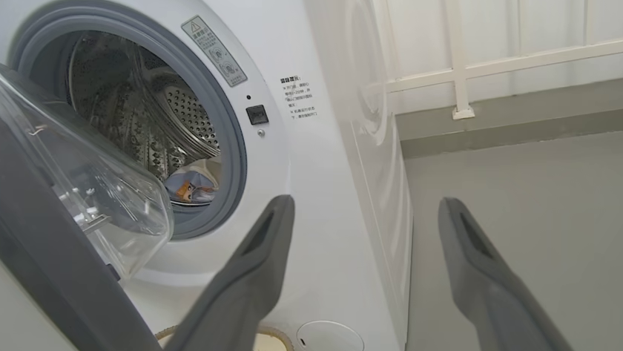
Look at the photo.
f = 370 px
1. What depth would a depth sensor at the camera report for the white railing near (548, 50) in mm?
988 millimeters.
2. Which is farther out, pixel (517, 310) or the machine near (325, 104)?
The machine near (325, 104).
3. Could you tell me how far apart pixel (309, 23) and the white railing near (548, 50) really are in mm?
998 millimeters.
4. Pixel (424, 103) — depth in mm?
1177 millimeters.
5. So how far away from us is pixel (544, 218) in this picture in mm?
744 millimeters.
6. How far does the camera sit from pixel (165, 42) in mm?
395 millimeters.
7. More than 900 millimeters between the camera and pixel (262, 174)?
No.
